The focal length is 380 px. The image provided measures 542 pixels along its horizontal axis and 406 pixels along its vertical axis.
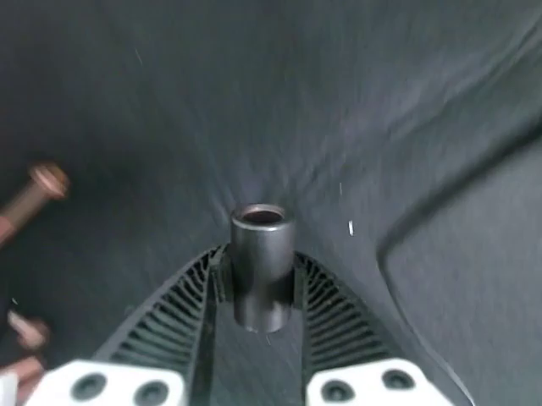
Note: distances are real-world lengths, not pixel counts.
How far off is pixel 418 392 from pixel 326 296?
3.5 cm

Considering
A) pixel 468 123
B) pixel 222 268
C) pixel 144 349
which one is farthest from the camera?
pixel 468 123

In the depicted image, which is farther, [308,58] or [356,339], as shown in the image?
[308,58]

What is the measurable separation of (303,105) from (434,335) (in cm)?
17.3

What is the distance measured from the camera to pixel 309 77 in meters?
0.242

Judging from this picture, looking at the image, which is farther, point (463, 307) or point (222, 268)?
point (463, 307)

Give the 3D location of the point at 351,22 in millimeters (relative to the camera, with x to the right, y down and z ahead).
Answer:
(52, -108, 236)

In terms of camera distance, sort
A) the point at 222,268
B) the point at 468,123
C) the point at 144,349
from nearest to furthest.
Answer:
the point at 144,349, the point at 222,268, the point at 468,123

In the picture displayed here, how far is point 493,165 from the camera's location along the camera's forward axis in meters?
0.238

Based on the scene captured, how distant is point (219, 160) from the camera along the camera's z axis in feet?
0.826

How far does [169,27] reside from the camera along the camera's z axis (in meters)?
0.249

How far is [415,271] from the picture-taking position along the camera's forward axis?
0.249m

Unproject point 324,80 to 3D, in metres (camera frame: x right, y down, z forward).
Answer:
(0.036, -0.073, 0.241)

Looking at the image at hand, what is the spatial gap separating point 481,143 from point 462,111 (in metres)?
0.023

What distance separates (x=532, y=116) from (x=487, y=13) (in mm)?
67

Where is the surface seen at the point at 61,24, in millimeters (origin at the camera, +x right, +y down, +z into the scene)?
(-135, -115, 254)

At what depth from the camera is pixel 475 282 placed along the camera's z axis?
247 mm

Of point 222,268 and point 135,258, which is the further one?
point 135,258

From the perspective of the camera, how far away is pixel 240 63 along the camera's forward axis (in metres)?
0.246

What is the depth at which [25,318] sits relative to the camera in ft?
0.903

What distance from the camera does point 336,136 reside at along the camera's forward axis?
243 mm

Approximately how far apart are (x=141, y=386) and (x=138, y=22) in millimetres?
240

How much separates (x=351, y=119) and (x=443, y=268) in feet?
0.368
